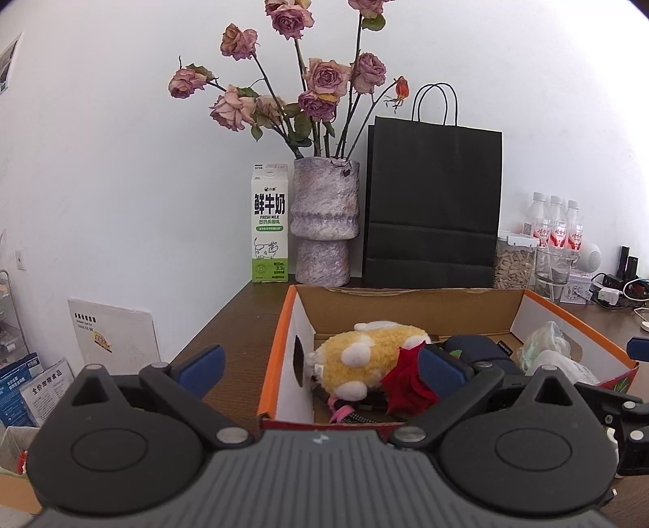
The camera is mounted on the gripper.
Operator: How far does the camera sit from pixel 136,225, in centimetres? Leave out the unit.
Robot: 70.3
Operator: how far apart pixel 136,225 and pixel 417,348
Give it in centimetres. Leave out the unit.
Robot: 77.6
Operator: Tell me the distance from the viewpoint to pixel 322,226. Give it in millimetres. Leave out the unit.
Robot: 531
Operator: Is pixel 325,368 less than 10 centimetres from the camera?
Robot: no
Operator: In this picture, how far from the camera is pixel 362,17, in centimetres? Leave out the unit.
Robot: 33.1
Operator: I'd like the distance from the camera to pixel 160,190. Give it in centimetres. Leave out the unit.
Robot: 67.3
